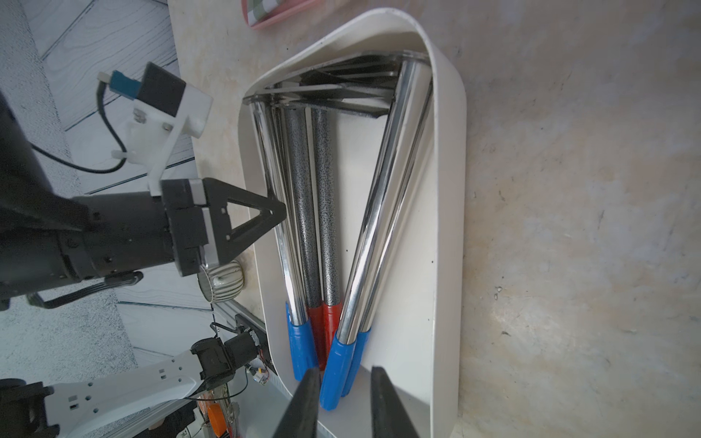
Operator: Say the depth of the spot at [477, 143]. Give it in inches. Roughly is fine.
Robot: I'd say 8 in.
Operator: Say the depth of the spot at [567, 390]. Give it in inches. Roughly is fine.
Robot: I'd say 7 in.
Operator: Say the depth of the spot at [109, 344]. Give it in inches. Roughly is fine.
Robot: I'd say 24 in.
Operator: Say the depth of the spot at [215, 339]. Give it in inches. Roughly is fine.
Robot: I'd say 20 in.
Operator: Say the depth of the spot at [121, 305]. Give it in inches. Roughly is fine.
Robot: I'd say 24 in.
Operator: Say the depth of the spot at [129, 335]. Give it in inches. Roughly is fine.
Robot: I'd say 25 in.
